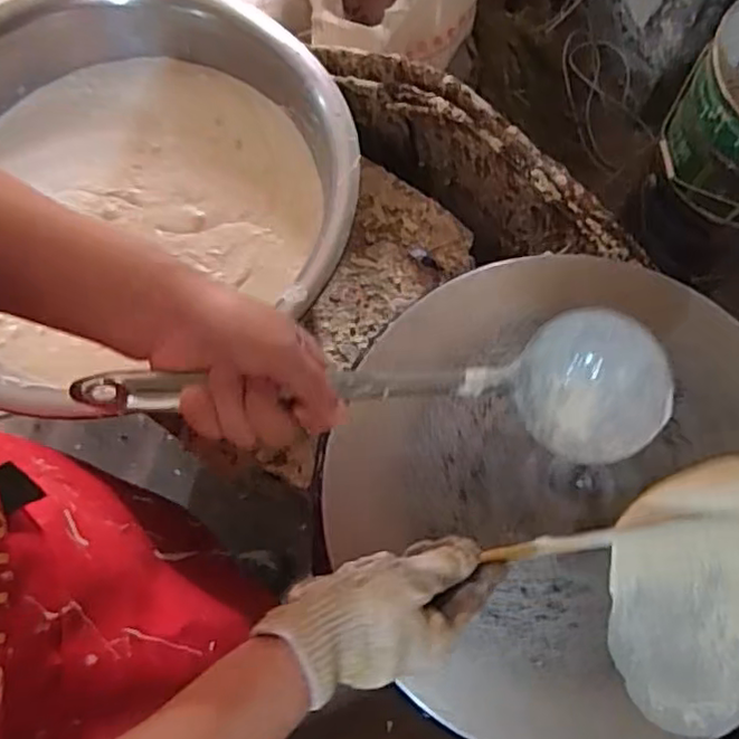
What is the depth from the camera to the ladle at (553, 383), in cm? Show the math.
Edge pixels: (71, 383), (676, 383)
Real size parallel to the image plane ≈ 35.7 cm
Size in pixels = 676 - 71 = 605 px
Focal length ≈ 690 px
Distance from the camera = focal length · real size / size in pixels = 690 · 35.7 / 605 = 40.7 cm
